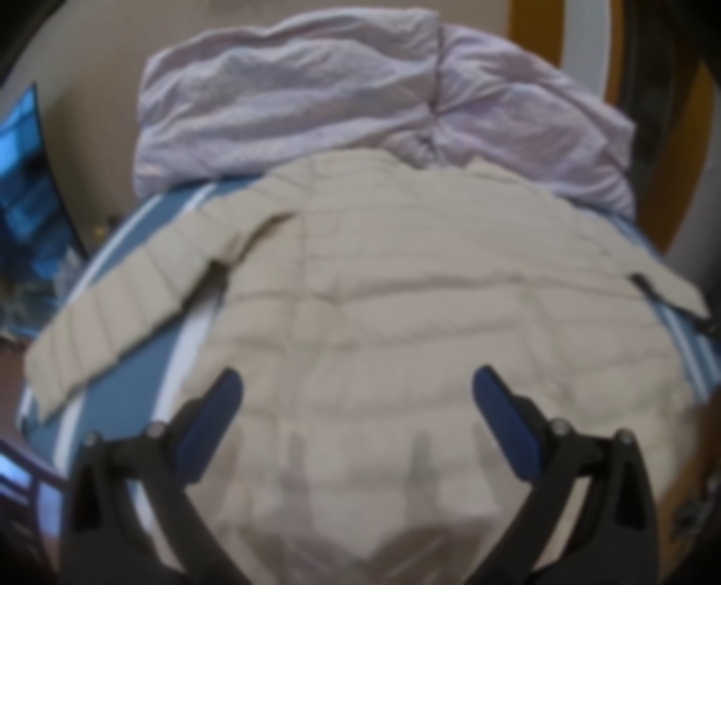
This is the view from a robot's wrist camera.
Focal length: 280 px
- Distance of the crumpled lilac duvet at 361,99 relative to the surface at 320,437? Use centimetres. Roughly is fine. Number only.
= 49
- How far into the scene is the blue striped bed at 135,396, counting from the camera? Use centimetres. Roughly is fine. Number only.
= 17
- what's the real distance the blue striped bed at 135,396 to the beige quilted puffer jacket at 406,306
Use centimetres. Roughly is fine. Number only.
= 24
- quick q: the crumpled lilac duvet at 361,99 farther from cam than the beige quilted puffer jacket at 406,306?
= yes
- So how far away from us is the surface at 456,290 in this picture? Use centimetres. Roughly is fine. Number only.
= 22
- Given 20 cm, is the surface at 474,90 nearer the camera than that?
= no
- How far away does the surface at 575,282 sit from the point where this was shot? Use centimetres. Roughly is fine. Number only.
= 23
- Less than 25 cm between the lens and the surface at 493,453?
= yes
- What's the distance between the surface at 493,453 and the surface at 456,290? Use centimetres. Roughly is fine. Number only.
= 13
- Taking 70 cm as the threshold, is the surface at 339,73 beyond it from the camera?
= no
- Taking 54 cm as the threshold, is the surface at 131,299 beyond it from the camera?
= no
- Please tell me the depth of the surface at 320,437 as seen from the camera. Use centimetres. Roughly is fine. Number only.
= 15
